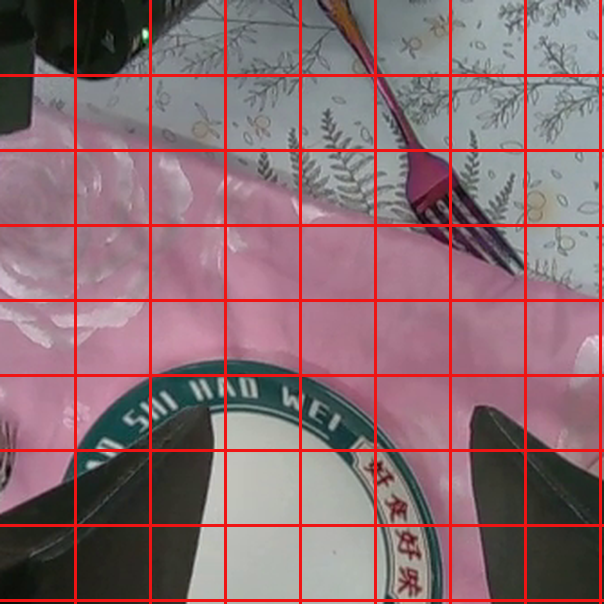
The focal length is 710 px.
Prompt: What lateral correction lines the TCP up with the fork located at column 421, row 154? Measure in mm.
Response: The TCP must translate sideways to align with the fork located at column 421, row 154, by 36 mm right.

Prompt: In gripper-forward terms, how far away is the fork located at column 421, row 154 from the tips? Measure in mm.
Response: The axial distance from the jaws to the fork located at column 421, row 154 is 195 mm.

